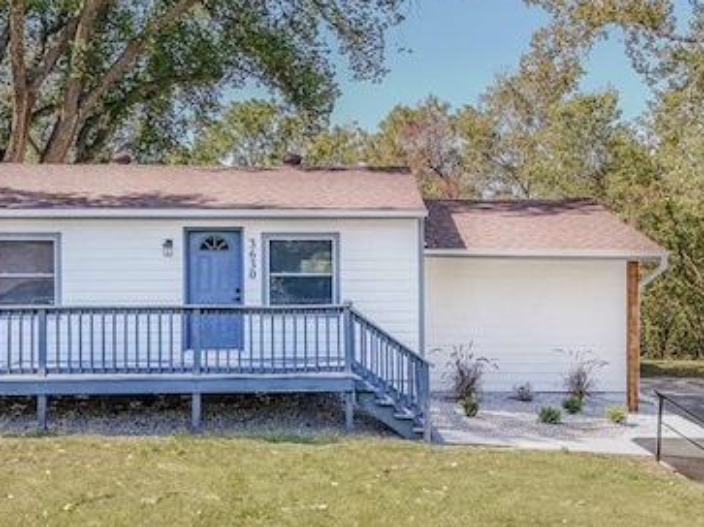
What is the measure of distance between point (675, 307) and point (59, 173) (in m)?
23.4

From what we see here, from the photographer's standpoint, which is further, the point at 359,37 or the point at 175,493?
the point at 359,37

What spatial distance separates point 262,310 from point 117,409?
2.82 m

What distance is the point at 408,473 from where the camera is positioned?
7.07 meters

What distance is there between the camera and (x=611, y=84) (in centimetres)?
2789

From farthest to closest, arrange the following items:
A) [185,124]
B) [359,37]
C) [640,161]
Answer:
1. [640,161]
2. [185,124]
3. [359,37]

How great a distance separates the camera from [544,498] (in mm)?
6389

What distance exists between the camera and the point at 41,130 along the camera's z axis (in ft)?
77.5

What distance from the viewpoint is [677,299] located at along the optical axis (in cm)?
2785

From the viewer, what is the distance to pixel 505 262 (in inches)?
490

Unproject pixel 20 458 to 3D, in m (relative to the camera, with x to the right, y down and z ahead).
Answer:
(-3.31, 1.95, 7.30)

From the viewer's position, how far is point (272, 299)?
10783 millimetres

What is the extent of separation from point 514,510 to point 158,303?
636cm

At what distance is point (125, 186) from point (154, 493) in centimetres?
663

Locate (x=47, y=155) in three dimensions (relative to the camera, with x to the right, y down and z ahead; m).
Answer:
(-7.54, -2.66, 18.36)

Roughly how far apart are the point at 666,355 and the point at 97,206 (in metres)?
24.4

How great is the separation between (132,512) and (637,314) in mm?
9115

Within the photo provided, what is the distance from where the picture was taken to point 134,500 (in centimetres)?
599

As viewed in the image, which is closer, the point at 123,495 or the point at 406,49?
the point at 123,495

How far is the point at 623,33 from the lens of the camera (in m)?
16.2

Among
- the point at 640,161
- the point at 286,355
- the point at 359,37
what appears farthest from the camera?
the point at 640,161

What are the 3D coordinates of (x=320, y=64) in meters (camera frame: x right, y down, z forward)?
(-0.81, -5.14, 19.35)

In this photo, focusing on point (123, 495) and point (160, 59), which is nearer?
point (123, 495)
